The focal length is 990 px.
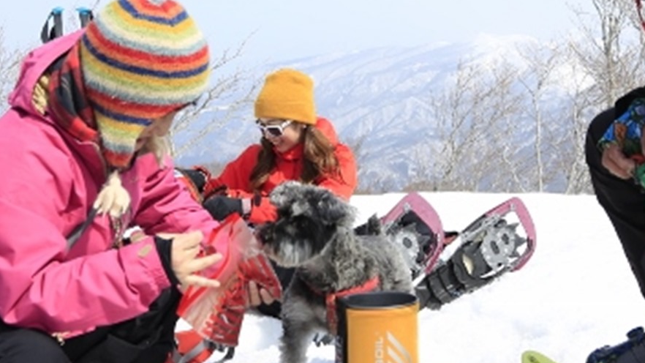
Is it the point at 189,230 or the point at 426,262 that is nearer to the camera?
the point at 189,230

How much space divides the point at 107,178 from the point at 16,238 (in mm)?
465

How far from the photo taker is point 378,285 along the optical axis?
4.00m

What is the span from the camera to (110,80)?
3.08m

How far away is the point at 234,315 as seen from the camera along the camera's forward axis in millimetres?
3953

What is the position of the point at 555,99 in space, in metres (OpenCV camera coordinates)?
(6.49, -2.29, 27.19)

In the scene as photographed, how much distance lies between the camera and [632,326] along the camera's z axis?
15.3ft

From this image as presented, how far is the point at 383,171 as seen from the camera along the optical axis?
92.4 feet

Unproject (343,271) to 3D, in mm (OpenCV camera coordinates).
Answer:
(84, 350, 3877)

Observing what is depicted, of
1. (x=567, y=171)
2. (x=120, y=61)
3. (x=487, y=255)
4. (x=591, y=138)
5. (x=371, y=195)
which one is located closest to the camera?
(x=120, y=61)

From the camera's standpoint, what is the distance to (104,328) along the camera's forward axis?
11.2 ft

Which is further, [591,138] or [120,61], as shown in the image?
[591,138]

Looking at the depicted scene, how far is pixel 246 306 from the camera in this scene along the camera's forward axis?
3.88m

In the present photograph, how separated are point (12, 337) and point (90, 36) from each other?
3.08 ft

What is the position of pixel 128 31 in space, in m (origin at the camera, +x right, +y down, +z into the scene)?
(-0.59, -0.46, 3.05)

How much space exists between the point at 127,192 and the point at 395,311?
103 cm

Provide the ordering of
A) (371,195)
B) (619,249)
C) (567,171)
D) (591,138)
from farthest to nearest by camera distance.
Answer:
1. (567,171)
2. (371,195)
3. (619,249)
4. (591,138)

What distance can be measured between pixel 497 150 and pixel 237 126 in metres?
9.81

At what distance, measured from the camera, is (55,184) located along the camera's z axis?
3.14 meters

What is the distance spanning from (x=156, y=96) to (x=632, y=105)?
172 centimetres

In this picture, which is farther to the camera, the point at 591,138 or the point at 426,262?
the point at 426,262

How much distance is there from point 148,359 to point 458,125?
25.8m

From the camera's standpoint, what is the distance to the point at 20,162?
9.99 feet
